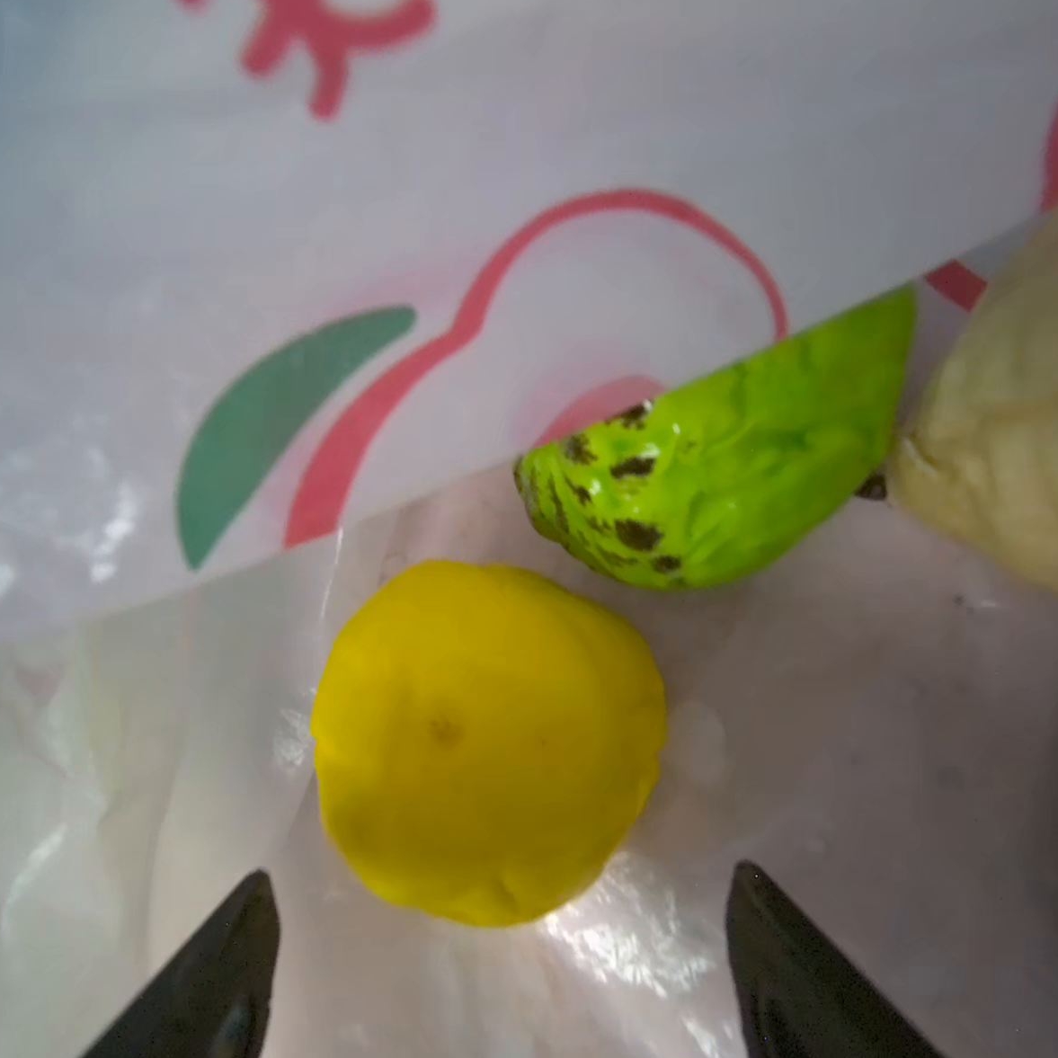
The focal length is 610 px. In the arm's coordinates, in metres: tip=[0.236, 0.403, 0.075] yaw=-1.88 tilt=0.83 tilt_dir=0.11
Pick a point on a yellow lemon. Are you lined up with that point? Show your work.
Yellow lemon: at (486, 724)
Going straight down, the gripper lands at: (515, 880)
Offset right in the image ≈ -0.003 m
Offset up in the image ≈ 0.024 m
Image right, in the arm's axes = (cos(yaw), sin(yaw)) = (cos(-1.88), sin(-1.88)) = (-0.304, -0.953)
Image up, in the arm's axes = (-sin(yaw), cos(yaw)) = (0.953, -0.304)
Move = offset right × image right + offset up × image up = -0.003 × (-0.304, -0.953) + 0.024 × (0.953, -0.304) = (0.024, -0.004) m
Goal = tip + move = (0.236, 0.403) + (0.024, -0.004) = (0.260, 0.399) m
Length of the move = √(0.024² + (-0.004)²) = 0.024 m
Lined up (within 0.02 m)? 0.024 ≥ 0.02, so no
